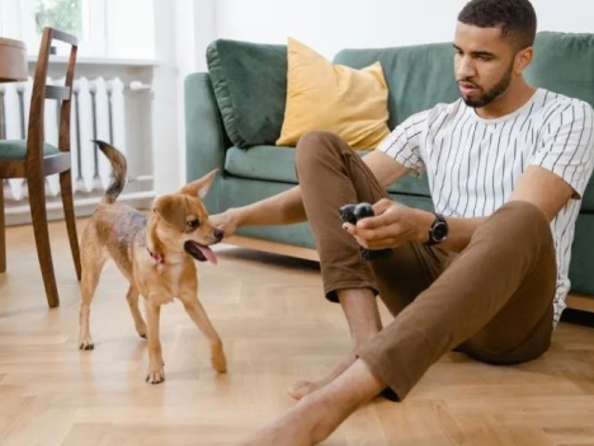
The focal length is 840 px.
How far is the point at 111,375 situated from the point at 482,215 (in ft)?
3.09

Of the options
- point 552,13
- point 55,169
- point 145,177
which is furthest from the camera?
point 145,177

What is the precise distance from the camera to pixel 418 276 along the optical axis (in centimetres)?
187

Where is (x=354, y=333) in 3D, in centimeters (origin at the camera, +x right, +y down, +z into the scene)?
(12, 23, 177)

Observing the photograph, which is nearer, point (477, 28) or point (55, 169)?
point (477, 28)

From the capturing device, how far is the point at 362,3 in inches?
163

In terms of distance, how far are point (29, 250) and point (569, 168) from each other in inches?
104

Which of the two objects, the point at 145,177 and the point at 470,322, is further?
the point at 145,177

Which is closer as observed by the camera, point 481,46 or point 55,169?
point 481,46

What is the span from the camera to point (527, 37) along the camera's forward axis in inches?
73.8

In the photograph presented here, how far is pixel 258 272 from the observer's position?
323cm

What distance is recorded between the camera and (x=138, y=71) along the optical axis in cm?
499

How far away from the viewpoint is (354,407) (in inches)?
53.5

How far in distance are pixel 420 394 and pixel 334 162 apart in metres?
0.53

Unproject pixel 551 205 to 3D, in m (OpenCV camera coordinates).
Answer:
(0.53, -0.04, 1.75)

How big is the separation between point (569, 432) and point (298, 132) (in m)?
1.90

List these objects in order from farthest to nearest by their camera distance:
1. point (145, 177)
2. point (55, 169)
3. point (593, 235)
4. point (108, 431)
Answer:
point (145, 177)
point (55, 169)
point (593, 235)
point (108, 431)

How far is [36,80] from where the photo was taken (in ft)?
8.71

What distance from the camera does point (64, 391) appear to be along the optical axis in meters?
1.85

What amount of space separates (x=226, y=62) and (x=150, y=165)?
192 cm

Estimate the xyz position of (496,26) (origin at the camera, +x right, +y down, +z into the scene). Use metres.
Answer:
(0.43, -0.42, 1.81)

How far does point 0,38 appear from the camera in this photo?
254 cm

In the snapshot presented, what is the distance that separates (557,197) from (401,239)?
39 cm
